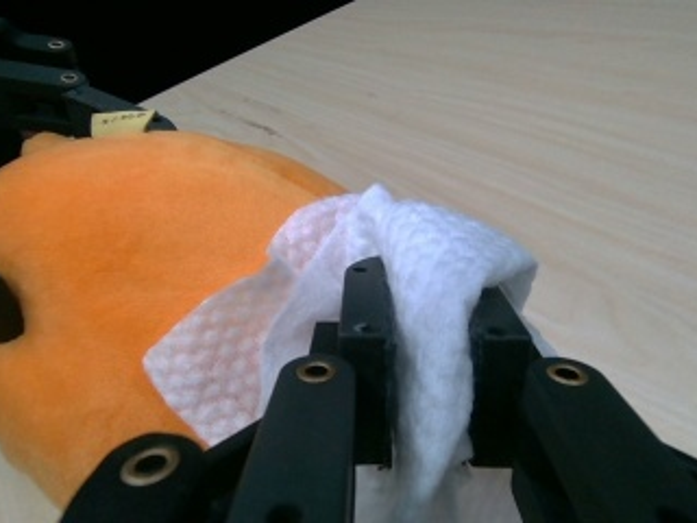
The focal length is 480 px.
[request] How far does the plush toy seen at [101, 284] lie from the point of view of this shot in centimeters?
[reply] 10.6
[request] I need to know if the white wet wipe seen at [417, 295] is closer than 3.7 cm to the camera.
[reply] no
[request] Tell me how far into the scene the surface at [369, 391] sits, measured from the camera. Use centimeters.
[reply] 7.4
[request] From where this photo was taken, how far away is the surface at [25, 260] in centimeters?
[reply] 11.9
